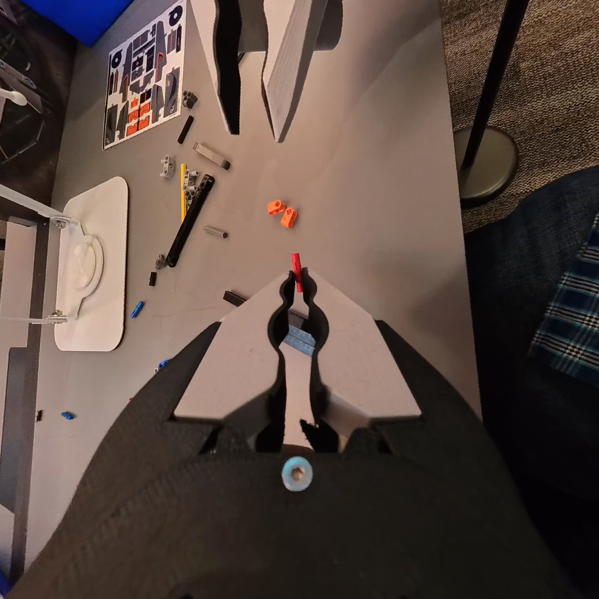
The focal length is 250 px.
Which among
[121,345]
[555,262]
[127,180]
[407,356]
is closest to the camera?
[407,356]

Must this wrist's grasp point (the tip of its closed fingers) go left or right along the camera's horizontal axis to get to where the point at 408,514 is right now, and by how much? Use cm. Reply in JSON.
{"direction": "right", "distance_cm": 1.9}

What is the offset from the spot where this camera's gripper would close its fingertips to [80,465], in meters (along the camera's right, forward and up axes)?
(-0.280, 0.170, -0.229)

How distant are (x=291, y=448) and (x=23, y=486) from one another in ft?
1.595

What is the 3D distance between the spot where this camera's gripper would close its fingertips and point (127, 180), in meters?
0.315

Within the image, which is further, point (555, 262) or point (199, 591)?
point (555, 262)

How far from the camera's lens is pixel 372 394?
0.069 metres

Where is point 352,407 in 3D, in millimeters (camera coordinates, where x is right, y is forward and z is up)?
(14, 65, -28)

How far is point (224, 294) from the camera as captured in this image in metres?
0.240

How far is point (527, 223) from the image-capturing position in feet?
0.600

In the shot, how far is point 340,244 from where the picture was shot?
0.193 metres

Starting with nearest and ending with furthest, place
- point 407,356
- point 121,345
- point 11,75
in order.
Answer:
point 407,356 → point 121,345 → point 11,75

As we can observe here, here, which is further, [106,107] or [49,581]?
[106,107]

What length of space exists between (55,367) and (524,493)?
1.875ft

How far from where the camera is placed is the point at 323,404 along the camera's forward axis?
0.070 meters

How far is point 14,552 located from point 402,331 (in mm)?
654

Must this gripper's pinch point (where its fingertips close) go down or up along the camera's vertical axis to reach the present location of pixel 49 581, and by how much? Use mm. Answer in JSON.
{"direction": "down", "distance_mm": 60}

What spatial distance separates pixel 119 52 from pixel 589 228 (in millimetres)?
571

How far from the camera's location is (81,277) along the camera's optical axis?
337 millimetres

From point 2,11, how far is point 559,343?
0.735 meters

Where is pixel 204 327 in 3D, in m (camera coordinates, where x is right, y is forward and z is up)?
(-0.094, 0.248, -0.028)

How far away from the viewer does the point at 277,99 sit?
0.124 meters

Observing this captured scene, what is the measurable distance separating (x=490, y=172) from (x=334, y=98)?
75.6 cm

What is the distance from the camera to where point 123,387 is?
0.296 metres

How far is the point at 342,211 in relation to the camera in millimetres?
194

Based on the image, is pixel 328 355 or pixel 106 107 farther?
pixel 106 107

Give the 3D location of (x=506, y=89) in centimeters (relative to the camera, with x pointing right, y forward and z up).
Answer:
(60.8, 73.9, 61.7)
